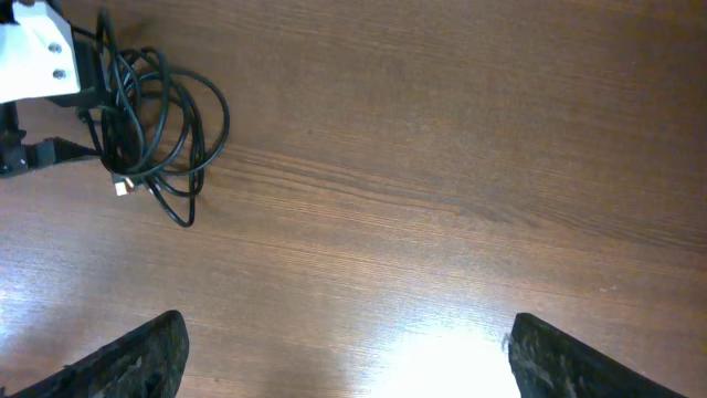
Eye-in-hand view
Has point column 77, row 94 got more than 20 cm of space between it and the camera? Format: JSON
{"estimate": true}
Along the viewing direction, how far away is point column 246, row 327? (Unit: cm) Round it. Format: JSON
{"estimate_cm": 41}
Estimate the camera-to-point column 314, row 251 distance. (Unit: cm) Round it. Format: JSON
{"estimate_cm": 41}
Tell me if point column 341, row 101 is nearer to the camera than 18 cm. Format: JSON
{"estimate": false}
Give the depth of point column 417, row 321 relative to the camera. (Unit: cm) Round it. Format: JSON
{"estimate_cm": 42}
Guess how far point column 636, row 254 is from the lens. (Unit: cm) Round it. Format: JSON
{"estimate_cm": 44}
